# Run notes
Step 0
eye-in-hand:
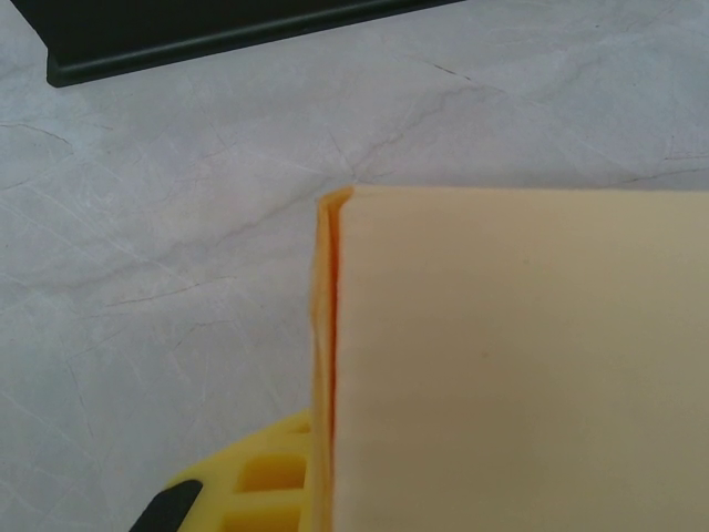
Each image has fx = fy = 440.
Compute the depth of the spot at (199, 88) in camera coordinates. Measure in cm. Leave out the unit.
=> 18.9
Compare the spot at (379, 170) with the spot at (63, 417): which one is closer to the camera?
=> spot at (63, 417)
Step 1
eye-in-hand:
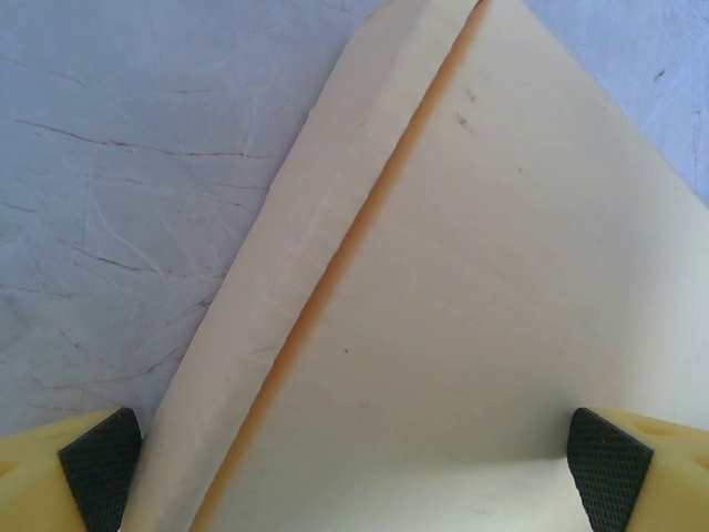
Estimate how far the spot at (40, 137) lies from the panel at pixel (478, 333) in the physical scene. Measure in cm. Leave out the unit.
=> 8.5
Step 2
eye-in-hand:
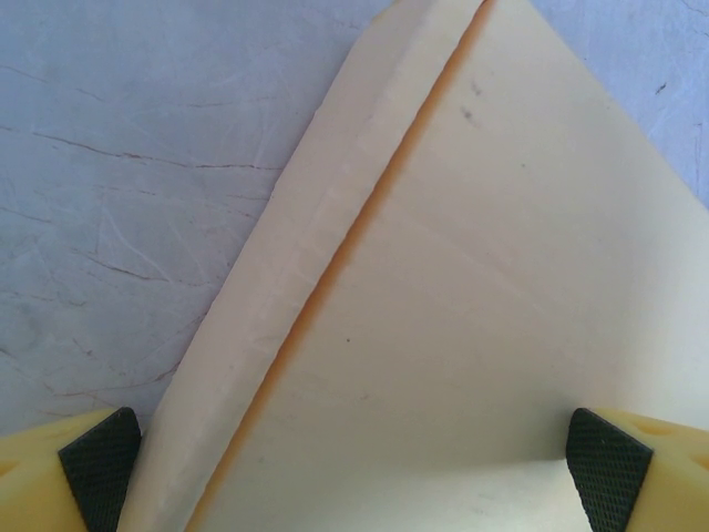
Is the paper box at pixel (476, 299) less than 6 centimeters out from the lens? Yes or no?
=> No.
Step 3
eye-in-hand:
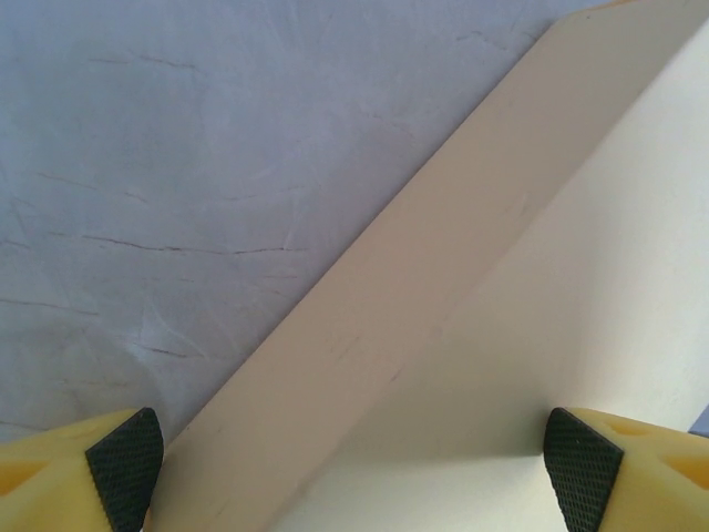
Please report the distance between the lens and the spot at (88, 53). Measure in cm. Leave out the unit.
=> 7.2
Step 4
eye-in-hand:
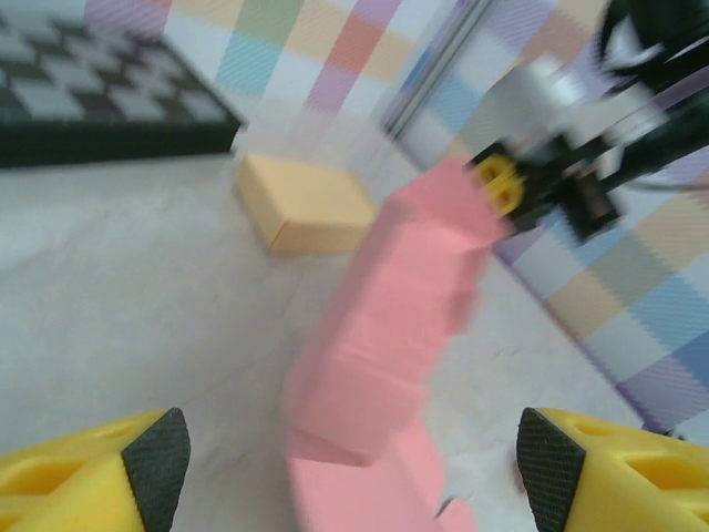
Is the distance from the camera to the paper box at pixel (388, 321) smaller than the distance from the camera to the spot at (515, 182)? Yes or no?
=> Yes.
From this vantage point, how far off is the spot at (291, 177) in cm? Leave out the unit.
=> 47.5
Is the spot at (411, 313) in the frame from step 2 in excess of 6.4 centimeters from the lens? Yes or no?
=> Yes.
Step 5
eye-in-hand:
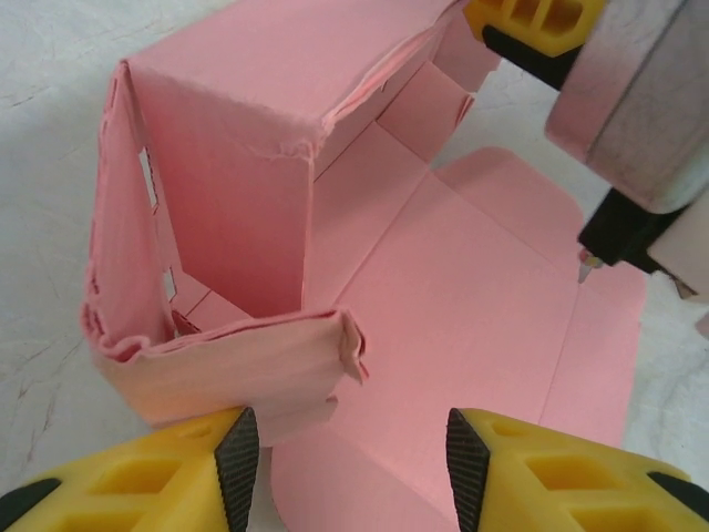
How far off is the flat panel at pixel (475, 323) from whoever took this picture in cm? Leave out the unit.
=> 20.1
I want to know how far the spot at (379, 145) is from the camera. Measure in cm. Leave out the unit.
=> 22.6
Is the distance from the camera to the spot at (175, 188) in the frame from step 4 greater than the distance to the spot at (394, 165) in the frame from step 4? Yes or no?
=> No.
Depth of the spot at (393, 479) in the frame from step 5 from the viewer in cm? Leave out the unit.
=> 15.7
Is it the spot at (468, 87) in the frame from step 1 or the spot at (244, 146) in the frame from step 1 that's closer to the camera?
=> spot at (468, 87) in the frame from step 1
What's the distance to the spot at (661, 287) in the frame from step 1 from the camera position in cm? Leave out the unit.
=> 9.4
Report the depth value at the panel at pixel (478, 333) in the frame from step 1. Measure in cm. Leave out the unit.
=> 7.7
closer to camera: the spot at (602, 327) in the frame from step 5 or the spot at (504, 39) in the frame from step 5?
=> spot at (504, 39) in the frame from step 5
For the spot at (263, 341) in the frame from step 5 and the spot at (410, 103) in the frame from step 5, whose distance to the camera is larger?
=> spot at (410, 103) in the frame from step 5
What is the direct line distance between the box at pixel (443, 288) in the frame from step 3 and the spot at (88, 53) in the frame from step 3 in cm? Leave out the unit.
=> 7.3
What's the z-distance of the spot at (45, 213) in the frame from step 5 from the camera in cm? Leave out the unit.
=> 15.2
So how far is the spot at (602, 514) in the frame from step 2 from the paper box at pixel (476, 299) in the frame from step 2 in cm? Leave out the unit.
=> 4.7
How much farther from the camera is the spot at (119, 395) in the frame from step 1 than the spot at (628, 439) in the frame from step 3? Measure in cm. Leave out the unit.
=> 2.0
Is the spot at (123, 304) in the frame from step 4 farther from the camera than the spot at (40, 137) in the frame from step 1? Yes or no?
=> Yes.
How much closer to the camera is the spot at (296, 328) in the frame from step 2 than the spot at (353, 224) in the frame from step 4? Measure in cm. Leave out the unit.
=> 41.0
